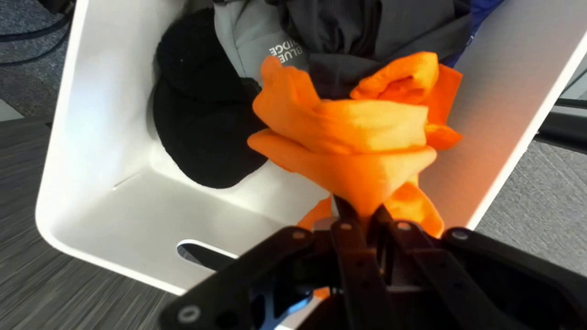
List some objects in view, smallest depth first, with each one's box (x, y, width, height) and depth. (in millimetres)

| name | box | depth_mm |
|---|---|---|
| black fabric garment | [266, 0, 206, 99] | 244 |
| gray fabric garment | [215, 0, 93, 84] | 290 |
| black beanie | [156, 8, 89, 94] | 312 |
| white plastic bin | [36, 0, 551, 294] | 316 |
| black fabric garment | [153, 9, 114, 179] | 323 |

